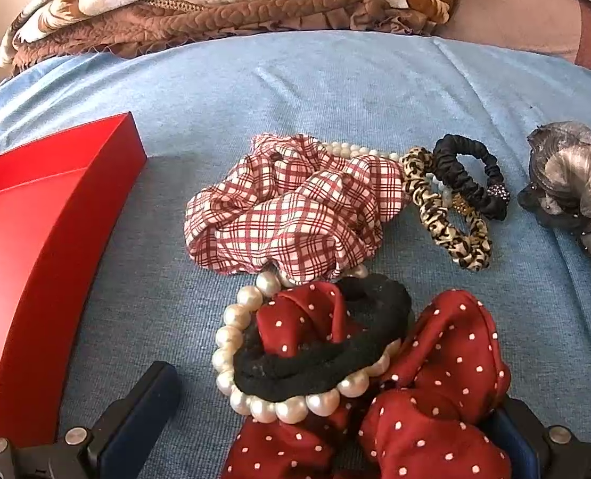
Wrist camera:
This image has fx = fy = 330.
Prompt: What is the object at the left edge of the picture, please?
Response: A red box or tray

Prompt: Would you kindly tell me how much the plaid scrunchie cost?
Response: I'm sorry, but I can't tell its price from the photo.

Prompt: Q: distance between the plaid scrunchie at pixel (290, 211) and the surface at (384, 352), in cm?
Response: The vector from the plaid scrunchie at pixel (290, 211) to the surface at (384, 352) has a length of 5.6 cm.

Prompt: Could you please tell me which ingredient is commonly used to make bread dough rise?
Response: Yeast

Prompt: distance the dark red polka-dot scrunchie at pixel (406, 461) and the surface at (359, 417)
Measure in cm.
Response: From the dark red polka-dot scrunchie at pixel (406, 461) to the surface at (359, 417) it is 2.6 cm.

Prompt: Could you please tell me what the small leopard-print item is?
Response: A hair tie

